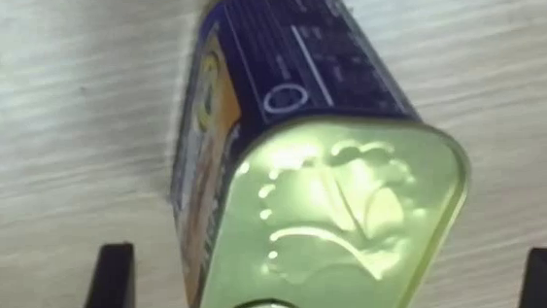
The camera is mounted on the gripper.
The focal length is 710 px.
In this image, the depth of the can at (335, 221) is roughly 6.4 inches.
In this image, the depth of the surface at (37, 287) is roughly 10.3 inches.
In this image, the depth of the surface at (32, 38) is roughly 8.0 inches.
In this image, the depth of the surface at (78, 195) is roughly 9.5 inches.
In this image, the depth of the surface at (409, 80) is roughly 9.4 inches.
